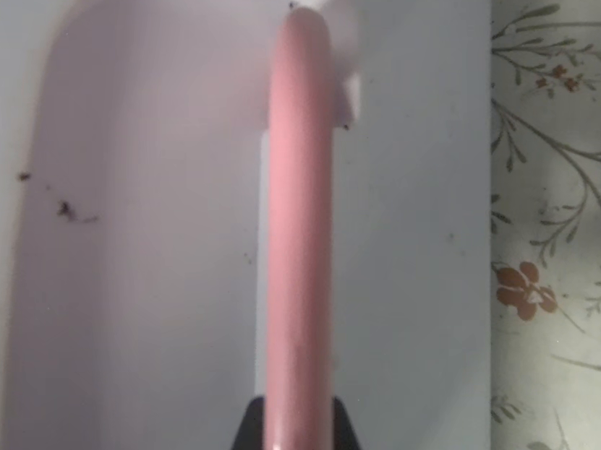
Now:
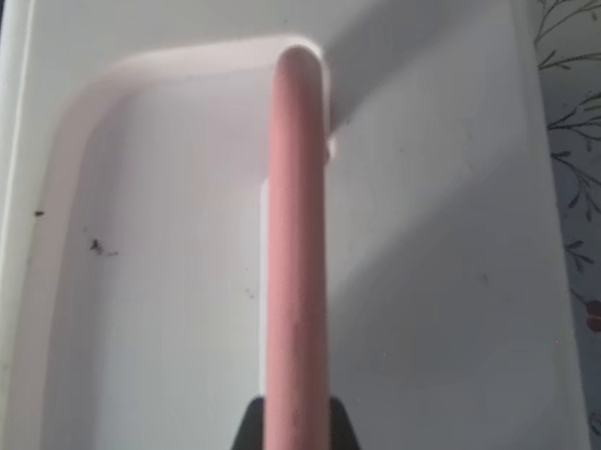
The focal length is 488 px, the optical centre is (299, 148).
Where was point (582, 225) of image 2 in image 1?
[501, 176]
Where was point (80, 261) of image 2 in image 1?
moved
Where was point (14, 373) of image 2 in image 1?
moved
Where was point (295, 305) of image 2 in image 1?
moved
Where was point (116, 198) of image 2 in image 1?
moved
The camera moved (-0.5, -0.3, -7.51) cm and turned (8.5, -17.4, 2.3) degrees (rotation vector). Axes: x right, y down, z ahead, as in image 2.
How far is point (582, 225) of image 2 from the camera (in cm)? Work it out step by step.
Same point in image 1: (501, 176)
Lens distortion: small
Corrected for the turn = (501, 176) rotated by (-8.5, 17.4, -2.3) degrees = (717, 250)
Parallax in x = 717 − 582 = 135 px
Pixels from centre = 717 − 299 = 418 px
Depth = (focal length × move right − pixels from centre × move ahead) ÷ parallax = (488 × (-0.5) − 418 × (-7.51)) ÷ 135 = (-244 − (-3139.18)) ÷ 135 = 2895.18 ÷ 135 = 21.4 cm
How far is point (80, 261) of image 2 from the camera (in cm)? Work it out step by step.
Same point in image 1: it moved, so can't triangulate
Estimated depth ≈ 10.4 cm
